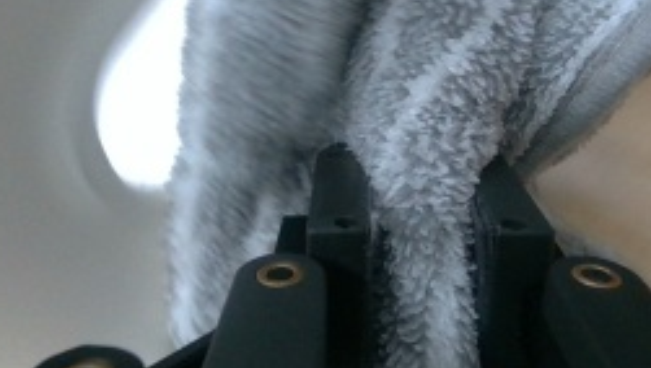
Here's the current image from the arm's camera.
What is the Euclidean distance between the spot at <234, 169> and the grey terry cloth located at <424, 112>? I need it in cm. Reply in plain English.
3.3 cm
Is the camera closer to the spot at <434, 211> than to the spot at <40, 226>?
yep
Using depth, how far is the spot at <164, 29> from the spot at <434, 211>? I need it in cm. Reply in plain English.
Looks like 20.8 cm.
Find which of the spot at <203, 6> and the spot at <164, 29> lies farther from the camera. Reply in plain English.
I think the spot at <164, 29>.
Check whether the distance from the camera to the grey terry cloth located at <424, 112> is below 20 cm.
yep
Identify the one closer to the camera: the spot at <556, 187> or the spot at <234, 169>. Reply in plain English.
It looks like the spot at <234, 169> is nearer.
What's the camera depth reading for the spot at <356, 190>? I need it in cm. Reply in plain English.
Around 8.6 cm.
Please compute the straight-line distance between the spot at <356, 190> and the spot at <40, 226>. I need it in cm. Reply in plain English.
Close to 18.4 cm.
